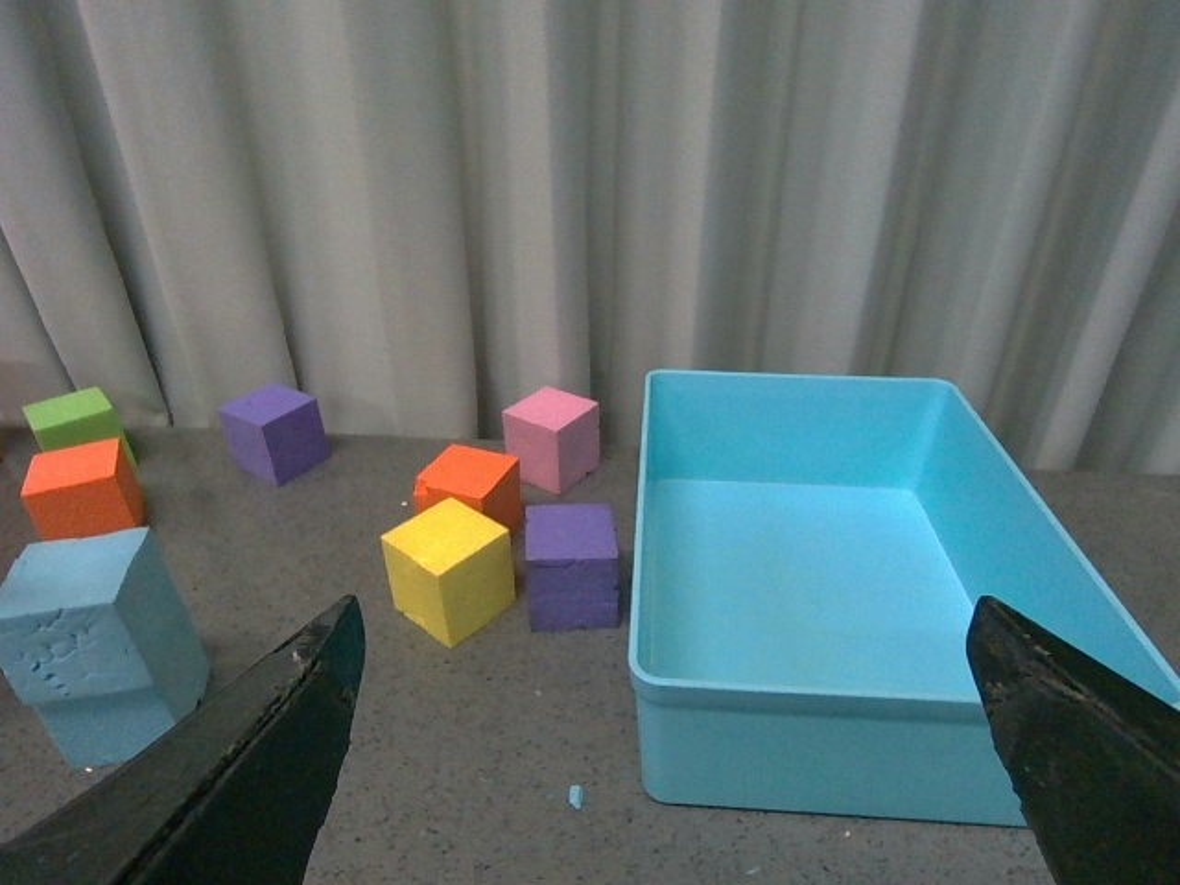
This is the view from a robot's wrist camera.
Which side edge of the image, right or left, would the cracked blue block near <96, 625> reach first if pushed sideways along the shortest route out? left
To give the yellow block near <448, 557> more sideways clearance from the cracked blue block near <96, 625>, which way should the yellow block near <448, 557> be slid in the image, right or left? right
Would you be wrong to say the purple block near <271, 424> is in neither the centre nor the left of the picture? yes
